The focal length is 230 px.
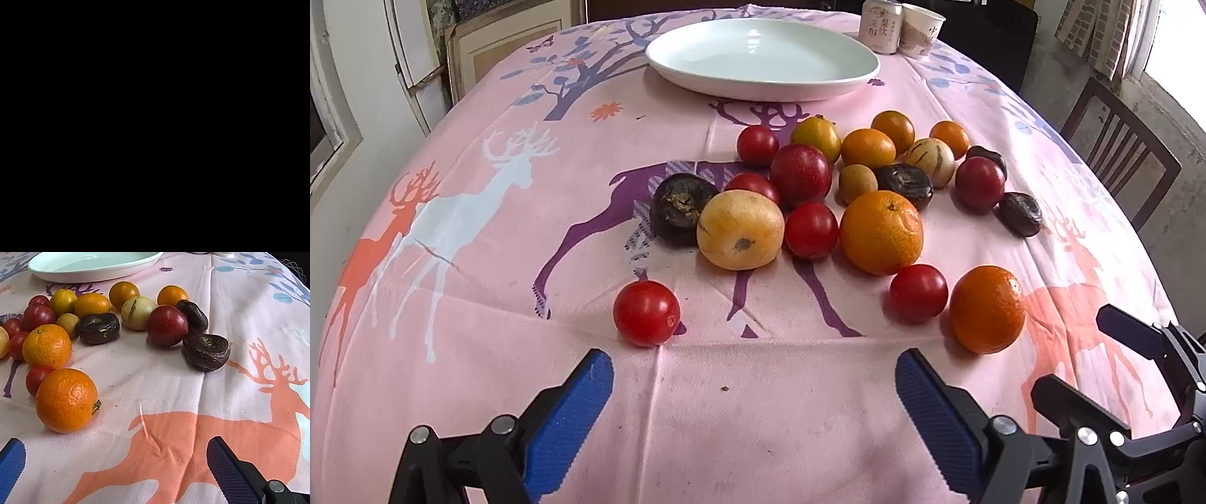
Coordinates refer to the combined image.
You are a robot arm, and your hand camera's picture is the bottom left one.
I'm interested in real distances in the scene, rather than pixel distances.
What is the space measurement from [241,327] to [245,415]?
0.122 meters

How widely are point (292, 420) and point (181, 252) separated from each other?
430mm

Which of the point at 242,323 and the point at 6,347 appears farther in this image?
the point at 242,323

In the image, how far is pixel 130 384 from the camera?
0.613 ft

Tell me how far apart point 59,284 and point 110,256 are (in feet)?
0.483

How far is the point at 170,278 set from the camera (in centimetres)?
34.2

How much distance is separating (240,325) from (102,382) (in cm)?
17.3

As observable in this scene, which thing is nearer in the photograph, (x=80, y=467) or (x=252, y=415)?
(x=80, y=467)

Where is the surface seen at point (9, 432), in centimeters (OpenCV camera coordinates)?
(-11.3, 4.4, 14.5)

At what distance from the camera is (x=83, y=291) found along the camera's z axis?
0.999ft

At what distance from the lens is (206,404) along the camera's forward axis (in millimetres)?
176

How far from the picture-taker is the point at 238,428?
16.1 centimetres

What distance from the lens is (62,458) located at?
13.7 cm

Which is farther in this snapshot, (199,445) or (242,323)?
(242,323)

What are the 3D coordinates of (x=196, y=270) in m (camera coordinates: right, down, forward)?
(0.082, -0.193, 0.372)

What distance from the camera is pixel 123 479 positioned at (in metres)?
0.129

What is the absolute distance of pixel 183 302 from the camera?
0.219 meters

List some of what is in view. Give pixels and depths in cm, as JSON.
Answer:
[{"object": "red plum", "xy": [167, 326], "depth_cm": 20.2}, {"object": "empty white plate", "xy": [96, 259], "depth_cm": 39.8}]
